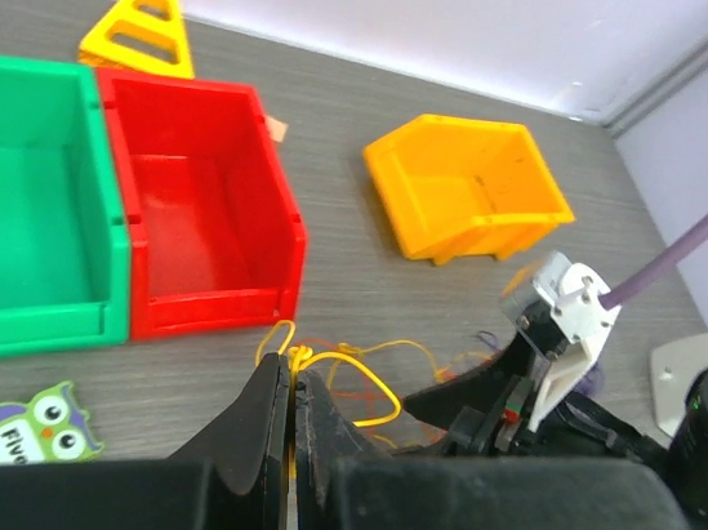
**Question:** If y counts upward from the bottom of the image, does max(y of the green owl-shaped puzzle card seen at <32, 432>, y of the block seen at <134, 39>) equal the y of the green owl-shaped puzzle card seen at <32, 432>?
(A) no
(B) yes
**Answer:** (A) no

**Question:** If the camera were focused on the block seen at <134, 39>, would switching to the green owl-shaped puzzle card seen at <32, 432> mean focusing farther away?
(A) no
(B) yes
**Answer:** (A) no

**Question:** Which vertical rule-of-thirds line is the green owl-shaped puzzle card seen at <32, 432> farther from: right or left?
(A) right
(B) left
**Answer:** (A) right

